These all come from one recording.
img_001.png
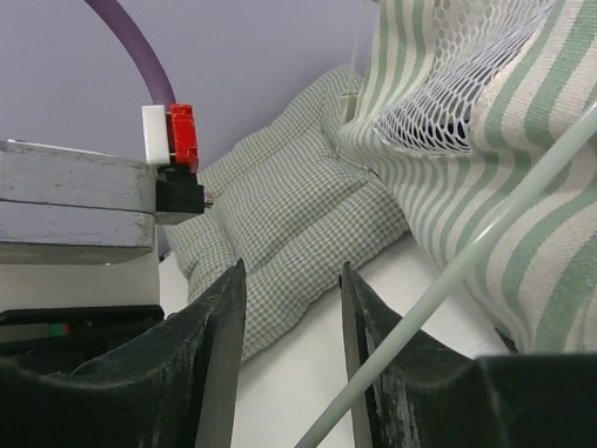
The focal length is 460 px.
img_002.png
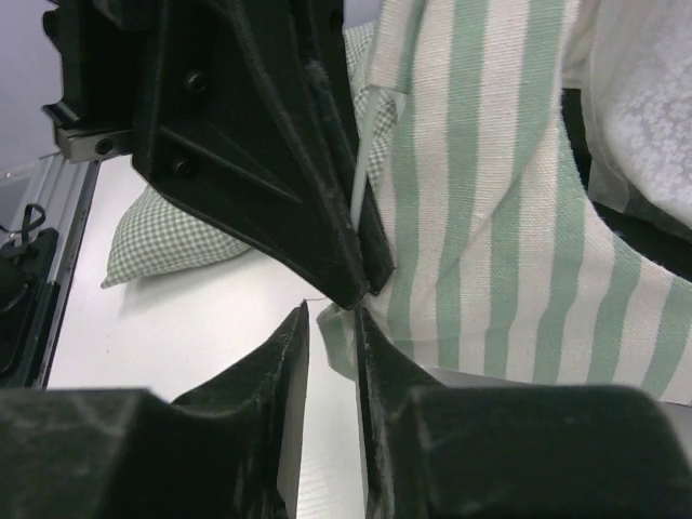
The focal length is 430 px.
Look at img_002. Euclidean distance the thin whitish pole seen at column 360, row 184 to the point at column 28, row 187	679 mm.
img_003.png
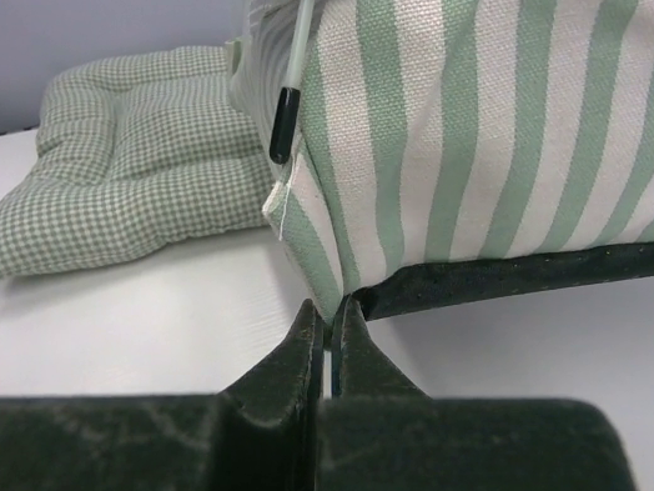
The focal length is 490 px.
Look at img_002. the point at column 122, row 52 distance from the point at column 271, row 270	290 mm.
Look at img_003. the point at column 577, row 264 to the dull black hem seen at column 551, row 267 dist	11 mm.
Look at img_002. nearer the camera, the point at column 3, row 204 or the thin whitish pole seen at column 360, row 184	The thin whitish pole seen at column 360, row 184.
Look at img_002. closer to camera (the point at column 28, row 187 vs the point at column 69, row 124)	The point at column 69, row 124.
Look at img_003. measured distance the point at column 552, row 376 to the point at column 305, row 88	301 mm.
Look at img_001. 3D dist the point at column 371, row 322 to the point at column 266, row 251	431 mm.
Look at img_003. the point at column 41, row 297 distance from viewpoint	416 mm.
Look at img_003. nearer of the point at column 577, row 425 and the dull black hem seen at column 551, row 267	The point at column 577, row 425.
